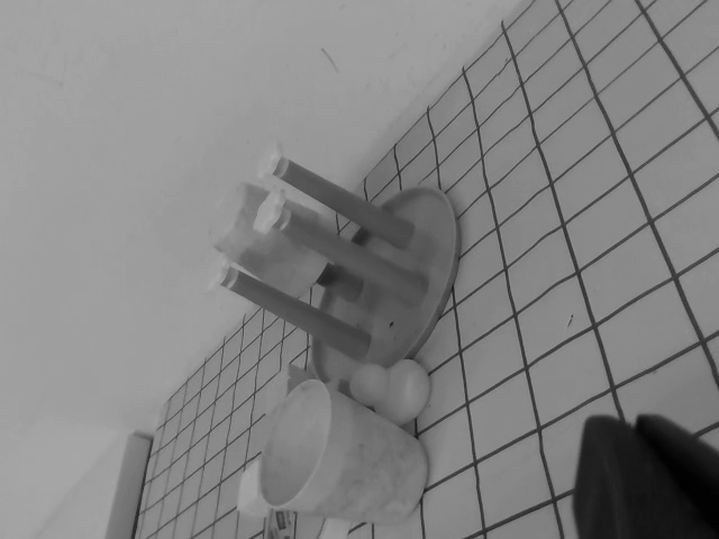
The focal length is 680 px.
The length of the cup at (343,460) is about 94 millimetres.
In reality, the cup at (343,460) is 61 millimetres wide.
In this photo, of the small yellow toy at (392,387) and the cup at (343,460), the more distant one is the small yellow toy.
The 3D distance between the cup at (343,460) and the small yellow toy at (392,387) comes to 75 millimetres.
